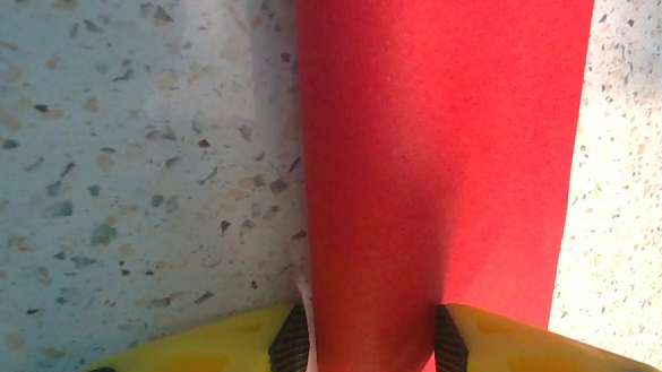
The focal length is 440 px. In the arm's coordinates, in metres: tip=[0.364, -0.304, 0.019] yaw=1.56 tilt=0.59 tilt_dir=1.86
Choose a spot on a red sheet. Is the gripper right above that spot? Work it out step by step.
Red sheet: at (401, 60)
Where the gripper would land: (368, 323)
Error right in the picture ≈ -0.002 m
Error up in the picture ≈ 0.055 m
Picture right, in the arm's axes = (cos(yaw), sin(yaw)) = (cos(1.56), sin(1.56)) = (0.011, 1.000)
Picture up, in the arm's axes = (-sin(yaw), cos(yaw)) = (-1.000, 0.011)
Move = error right * picture right + error up * picture up = -0.002 * (0.011, 1.000) + 0.055 * (-1.000, 0.011) = (-0.055, -0.001) m
New position = tip + move = (0.364, -0.304) + (-0.055, -0.001) = (0.309, -0.305) m
Distance to move = sqrt((-0.055)^2 + (-0.001)^2) = 0.055 m
Lined up (within 0.02 m)? 0.055 >= 0.02, so no
